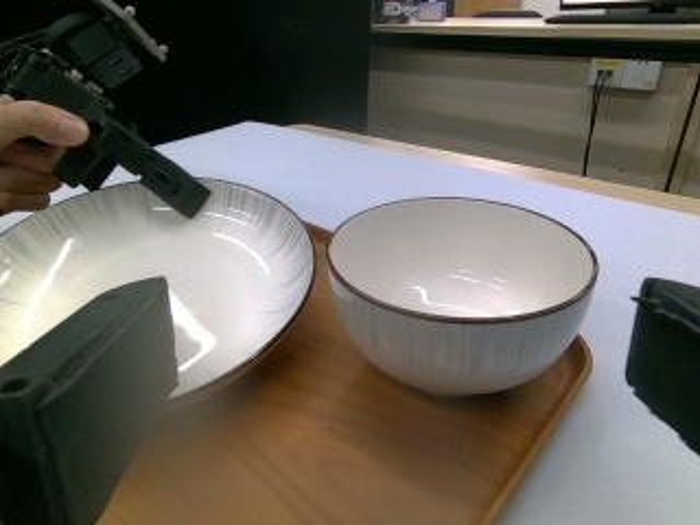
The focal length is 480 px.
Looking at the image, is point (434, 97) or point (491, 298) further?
point (434, 97)

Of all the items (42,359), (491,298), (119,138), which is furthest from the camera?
(119,138)

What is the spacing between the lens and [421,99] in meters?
1.766

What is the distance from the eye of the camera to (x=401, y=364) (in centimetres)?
18.7

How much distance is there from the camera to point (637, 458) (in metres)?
0.189

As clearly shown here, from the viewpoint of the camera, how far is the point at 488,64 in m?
1.554

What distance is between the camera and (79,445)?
6.3 centimetres

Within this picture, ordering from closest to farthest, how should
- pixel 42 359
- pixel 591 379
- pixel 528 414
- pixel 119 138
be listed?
pixel 42 359 → pixel 528 414 → pixel 591 379 → pixel 119 138

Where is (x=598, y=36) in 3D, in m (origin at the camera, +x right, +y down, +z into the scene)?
(0.684, -0.623, 1.285)

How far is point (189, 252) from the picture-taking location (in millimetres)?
305

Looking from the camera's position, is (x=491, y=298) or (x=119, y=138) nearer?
(x=491, y=298)

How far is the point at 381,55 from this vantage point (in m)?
1.798

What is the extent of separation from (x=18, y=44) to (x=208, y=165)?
26.0cm

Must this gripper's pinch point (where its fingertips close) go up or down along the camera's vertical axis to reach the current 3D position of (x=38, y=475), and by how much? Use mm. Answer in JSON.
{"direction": "down", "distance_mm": 19}

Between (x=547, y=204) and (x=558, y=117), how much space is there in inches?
48.85

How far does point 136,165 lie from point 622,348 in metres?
0.300

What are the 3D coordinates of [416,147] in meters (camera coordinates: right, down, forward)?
(0.092, -0.157, 0.649)

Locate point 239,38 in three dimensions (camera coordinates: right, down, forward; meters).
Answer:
(-0.233, -0.475, 1.007)

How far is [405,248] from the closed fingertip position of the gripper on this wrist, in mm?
149

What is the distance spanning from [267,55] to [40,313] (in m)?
0.955

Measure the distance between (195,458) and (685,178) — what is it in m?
1.572

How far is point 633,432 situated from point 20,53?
378 millimetres

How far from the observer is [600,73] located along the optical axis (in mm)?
1329

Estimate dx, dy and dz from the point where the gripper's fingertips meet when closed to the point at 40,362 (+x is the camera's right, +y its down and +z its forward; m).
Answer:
(-0.051, 0.007, -0.050)

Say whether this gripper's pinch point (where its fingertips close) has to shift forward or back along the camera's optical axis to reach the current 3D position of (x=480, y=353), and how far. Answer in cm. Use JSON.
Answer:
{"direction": "forward", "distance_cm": 5.9}

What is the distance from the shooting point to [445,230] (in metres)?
0.260

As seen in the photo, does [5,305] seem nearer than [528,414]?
No
